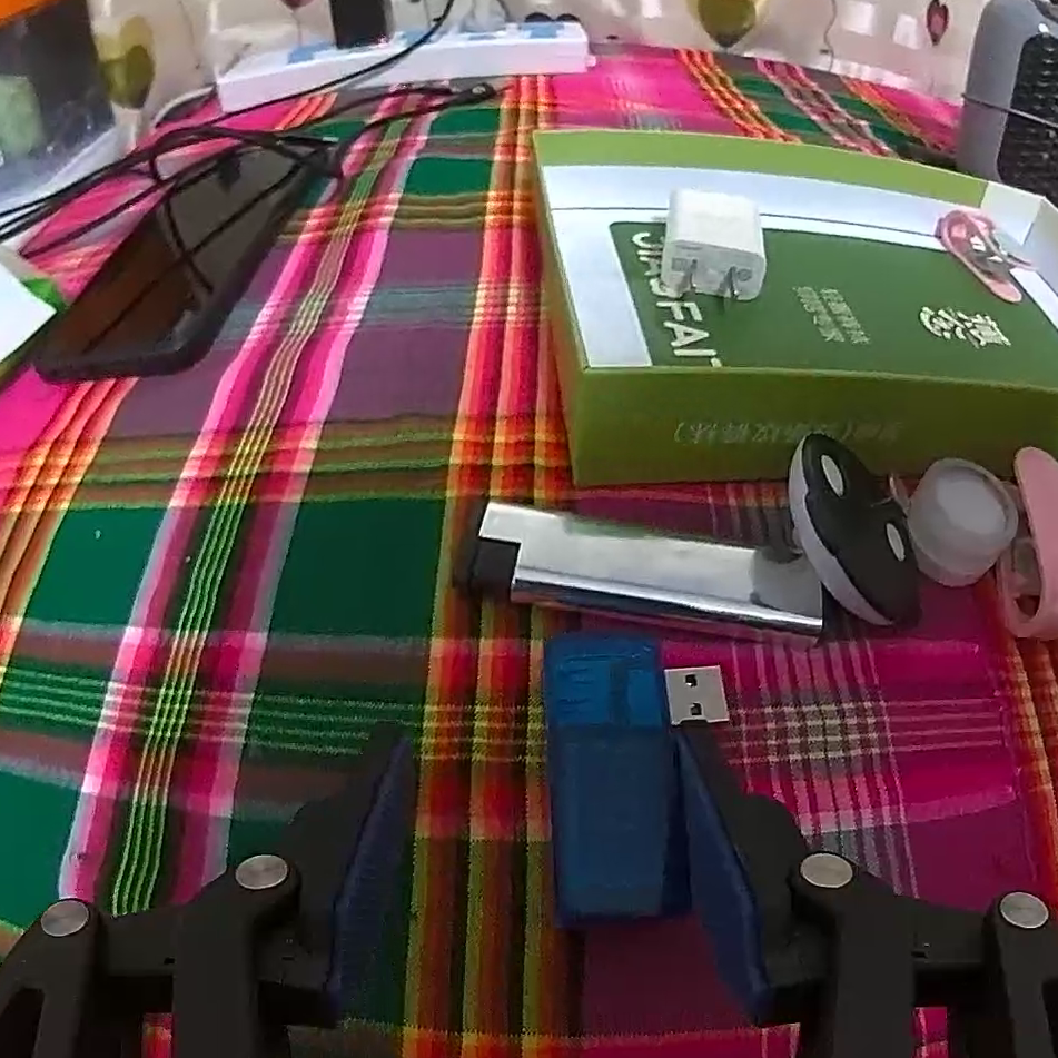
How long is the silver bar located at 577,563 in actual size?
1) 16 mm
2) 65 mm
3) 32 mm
2)
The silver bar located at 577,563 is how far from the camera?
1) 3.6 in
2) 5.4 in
2)
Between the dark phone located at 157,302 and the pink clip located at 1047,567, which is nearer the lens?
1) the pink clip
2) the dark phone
1)
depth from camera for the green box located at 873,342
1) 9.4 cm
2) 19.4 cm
2)
